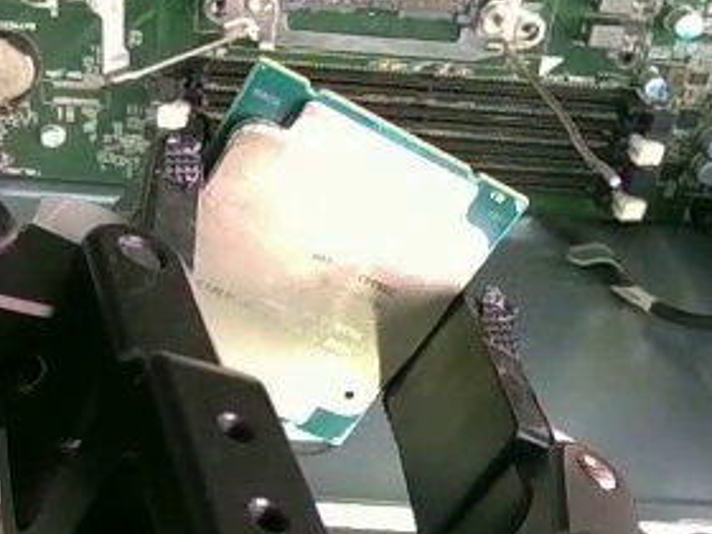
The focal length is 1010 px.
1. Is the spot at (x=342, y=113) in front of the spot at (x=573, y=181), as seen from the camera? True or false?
True
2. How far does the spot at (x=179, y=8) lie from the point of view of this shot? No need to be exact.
0.30 m
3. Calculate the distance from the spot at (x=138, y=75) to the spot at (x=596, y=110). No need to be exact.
0.14 m
